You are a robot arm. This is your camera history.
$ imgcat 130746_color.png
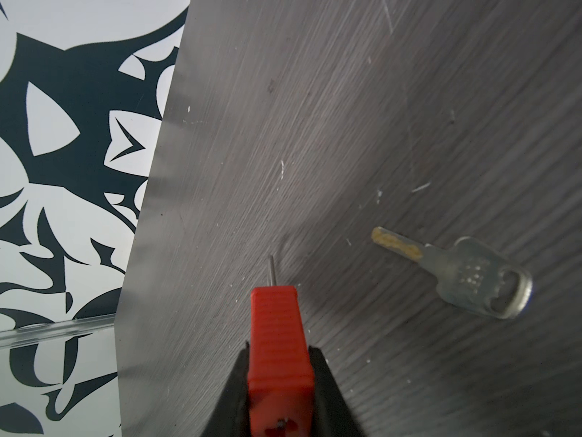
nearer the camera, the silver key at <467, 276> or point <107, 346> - the silver key at <467, 276>
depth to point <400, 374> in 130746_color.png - 4.1 in
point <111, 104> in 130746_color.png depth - 15.6 in
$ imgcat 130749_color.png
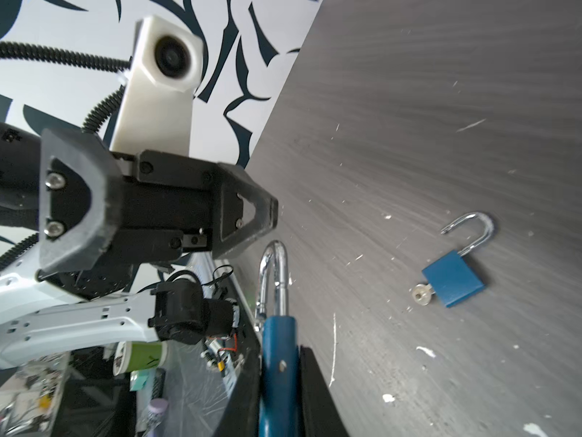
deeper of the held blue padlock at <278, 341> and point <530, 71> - point <530, 71>
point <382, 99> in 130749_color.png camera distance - 13.8 in
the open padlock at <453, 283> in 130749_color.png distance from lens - 8.7 in
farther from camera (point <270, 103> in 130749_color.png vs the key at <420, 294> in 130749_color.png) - point <270, 103> in 130749_color.png
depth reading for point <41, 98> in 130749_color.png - 16.9 in
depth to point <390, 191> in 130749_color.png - 12.0 in
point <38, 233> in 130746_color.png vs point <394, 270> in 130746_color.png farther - point <38, 233> in 130746_color.png
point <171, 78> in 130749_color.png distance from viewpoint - 6.0 in
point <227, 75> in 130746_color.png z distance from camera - 9.3 in
